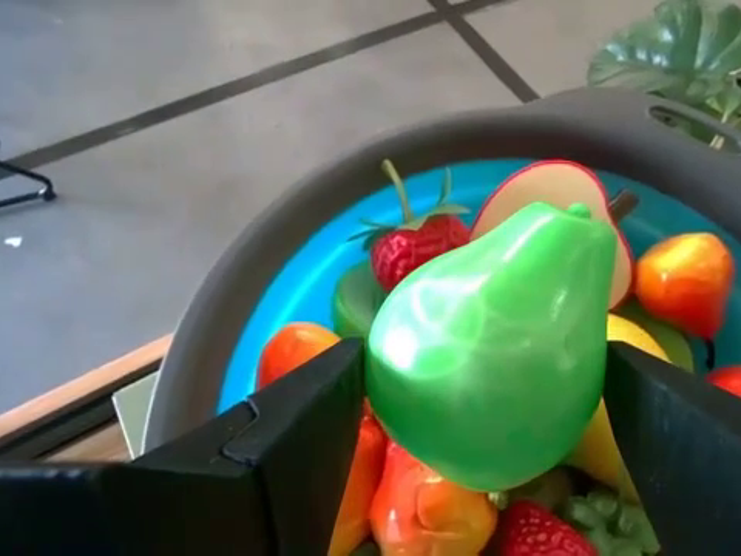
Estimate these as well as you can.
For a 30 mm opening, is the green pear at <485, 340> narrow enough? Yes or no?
No.
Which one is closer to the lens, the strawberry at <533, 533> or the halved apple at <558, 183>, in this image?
The strawberry is closer to the camera.
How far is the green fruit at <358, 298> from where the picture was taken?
Around 155 mm.
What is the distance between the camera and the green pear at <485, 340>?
87 mm or so.
